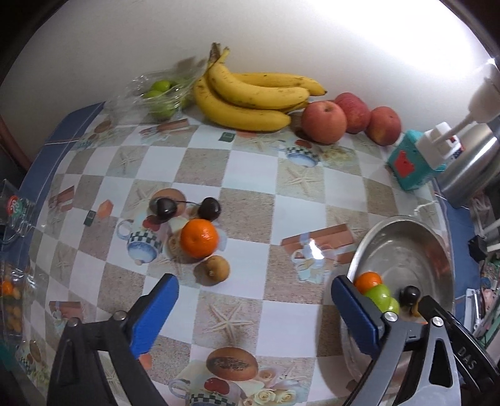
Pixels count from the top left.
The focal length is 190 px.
Prompt: If the green fruit @ (x=379, y=294) were slid sideways to the nearer side edge of the photo, which edge would it reach, right or left?
[A] right
[B] left
Response: [A] right

Prompt: Compared with panning left, does panning the camera right carry less or more chance of the green fruit @ (x=379, y=294) blocking the middle of the view?
[A] less
[B] more
Response: [B] more

